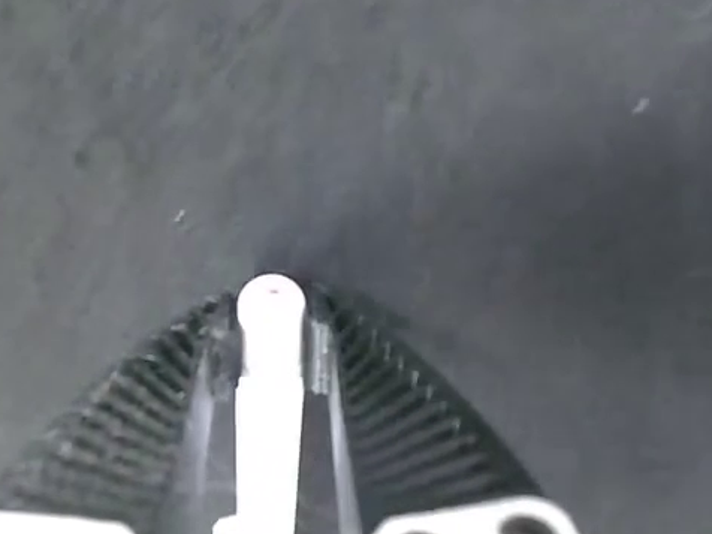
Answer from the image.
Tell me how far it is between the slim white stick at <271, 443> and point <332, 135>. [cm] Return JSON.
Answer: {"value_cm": 6.6}
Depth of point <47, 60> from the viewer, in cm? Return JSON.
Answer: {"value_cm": 10.3}
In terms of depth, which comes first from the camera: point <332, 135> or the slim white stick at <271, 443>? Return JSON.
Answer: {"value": "point <332, 135>"}
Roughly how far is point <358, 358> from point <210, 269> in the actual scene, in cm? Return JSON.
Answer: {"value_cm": 3.4}
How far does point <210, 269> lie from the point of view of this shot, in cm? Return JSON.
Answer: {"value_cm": 12.5}
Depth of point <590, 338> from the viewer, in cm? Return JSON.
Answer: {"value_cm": 12.7}
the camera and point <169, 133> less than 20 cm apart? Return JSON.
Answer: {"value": true}
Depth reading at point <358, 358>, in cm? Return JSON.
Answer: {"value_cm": 11.1}
